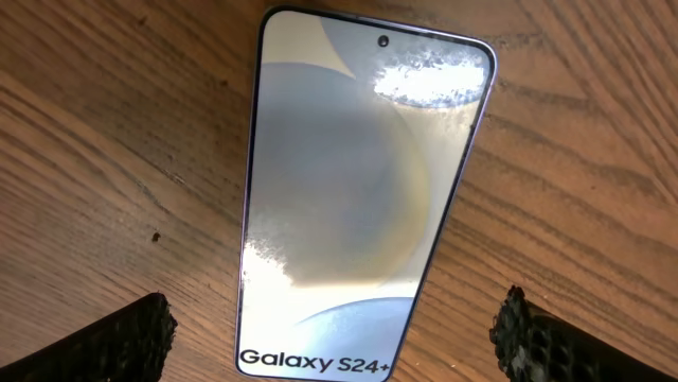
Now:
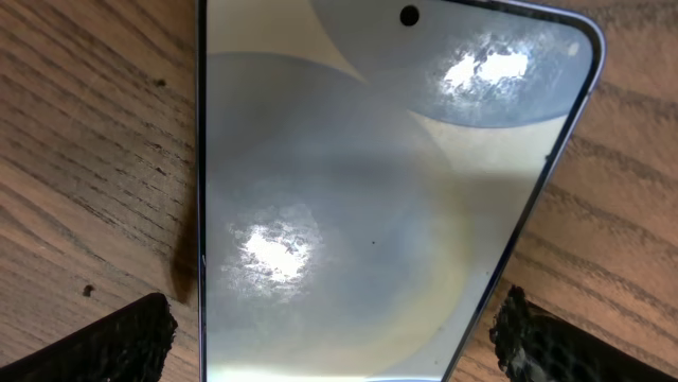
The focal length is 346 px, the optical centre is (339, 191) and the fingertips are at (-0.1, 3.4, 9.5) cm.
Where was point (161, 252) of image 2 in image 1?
[213, 205]
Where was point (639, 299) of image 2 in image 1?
[547, 232]
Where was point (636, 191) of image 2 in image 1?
[534, 152]
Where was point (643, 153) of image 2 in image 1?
[535, 126]
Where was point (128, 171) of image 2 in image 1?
[195, 144]
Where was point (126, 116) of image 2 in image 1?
[198, 106]
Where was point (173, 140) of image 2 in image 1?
[229, 122]
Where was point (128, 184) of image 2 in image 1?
[194, 153]
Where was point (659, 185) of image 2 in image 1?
[548, 148]
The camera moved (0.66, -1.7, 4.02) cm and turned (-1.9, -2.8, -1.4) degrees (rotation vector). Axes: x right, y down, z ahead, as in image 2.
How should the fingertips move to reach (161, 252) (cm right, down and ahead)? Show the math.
Same point in image 1: (213, 205)
Lens distortion: small
Corrected for the turn = (213, 205) rotated by (1.9, 2.8, 1.4) degrees = (232, 191)
Disparity in x = 232 − 161 = 71 px
Pixels from centre = 232 − 339 = -107 px
Depth = (focal length × move right − pixels from centre × move ahead) / disparity = (346 × 0.66 − (-107) × 4.02) / 71 = (228.36 − (-430.14)) / 71 = 658.5 / 71 = 9.3 cm
Right of the camera = (x − centre x) × depth / focal length = (161 − 339) × 9.3 / 346 = -4.8 cm
Down from the camera = (y − centre y) × depth / focal length = (252 − 191) × 9.3 / 346 = 1.6 cm
Offset = (right, down, depth) − fingertips = (-4.8, 1.6, 9.3) − (-0.1, 3.4, 9.5) = (-4.7, -1.8, -0.2) cm
Between the fingers? maybe
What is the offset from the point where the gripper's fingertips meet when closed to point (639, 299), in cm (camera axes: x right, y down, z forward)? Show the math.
Same point in image 1: (547, 232)
Lens distortion: small
Corrected for the turn = (547, 232) rotated by (1.9, 2.8, 1.4) degrees = (569, 227)
Disparity in y = 227 − 299 = -72 px
Pixels from centre = 227 − 191 = 36 px
Depth = (focal length × move down − pixels from centre × move ahead) / disparity = (346 × (-1.7) − 36 × 4.02) / (-72) = (-588.2 − 144.72) / (-72) = -732.92 / (-72) = 10.2 cm
Right of the camera ≈ 9.0 cm
Down from the camera ≈ 3.2 cm
Offset = (right, down, depth) − fingertips = (9.0, 3.2, 10.2) − (-0.1, 3.4, 9.5) = (9.1, -0.2, 0.7) cm
Between the fingers? no
